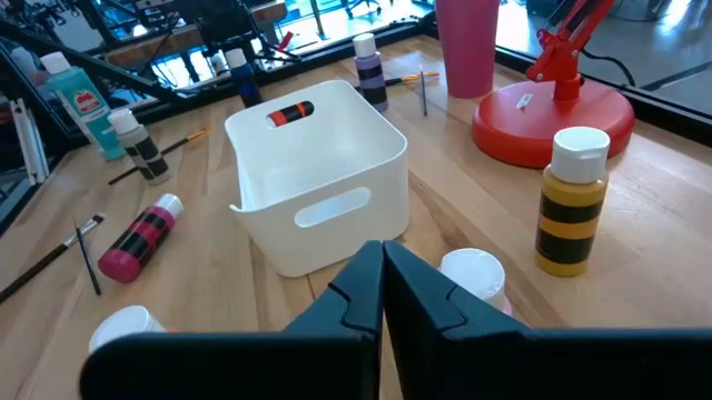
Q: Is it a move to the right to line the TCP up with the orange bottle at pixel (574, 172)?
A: Yes
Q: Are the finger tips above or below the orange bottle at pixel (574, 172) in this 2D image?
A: Below
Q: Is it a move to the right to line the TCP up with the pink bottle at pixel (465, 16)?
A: Yes
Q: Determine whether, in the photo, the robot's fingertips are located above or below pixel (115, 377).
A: Above
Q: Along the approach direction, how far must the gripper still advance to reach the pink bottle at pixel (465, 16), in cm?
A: Approximately 36.9 cm
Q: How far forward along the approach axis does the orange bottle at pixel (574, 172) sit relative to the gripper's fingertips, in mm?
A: Approximately 93 mm
